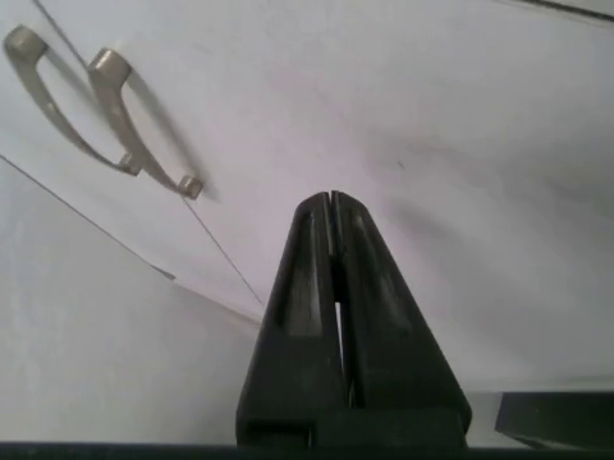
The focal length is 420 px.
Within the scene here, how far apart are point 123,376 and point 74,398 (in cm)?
11.6

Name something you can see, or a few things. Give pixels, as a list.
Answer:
- handles (117, 113)

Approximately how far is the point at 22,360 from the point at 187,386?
1.299ft

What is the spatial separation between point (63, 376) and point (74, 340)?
0.254 ft

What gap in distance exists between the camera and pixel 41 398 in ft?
2.933

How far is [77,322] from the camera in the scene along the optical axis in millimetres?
935

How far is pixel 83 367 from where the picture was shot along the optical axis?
902mm

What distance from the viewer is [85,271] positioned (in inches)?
38.50

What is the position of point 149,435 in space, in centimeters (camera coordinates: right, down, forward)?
(-32.4, 42.0, 84.6)

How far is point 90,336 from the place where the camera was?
922 millimetres

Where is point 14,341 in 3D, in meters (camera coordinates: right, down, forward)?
(-0.669, 0.256, 0.939)

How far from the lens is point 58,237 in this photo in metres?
1.020

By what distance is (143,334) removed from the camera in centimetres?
91.0

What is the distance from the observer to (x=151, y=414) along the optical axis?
0.857 meters
